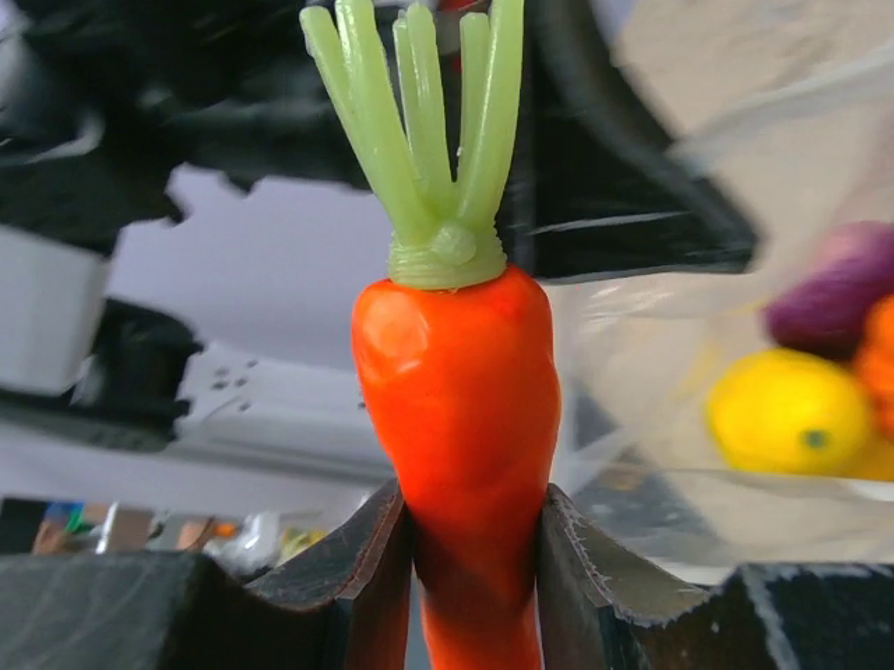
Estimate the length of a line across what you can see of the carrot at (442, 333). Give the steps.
True span ≈ 3.3 cm
Opposite edges: (353, 342), (550, 323)
Span in the image = √((550 − 353)² + (342 − 323)²) = 198 px
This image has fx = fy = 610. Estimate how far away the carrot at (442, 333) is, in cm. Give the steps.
Distance = focal length × true span / span in the image = 610 × 3.3 / 198 = 10.2 cm
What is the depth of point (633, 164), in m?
0.184
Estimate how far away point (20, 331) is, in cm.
31.0
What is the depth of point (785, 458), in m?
0.237
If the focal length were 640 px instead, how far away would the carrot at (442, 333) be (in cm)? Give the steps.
Distance = focal length × true span / span in the image = 640 × 3.3 / 198 = 10.7 cm
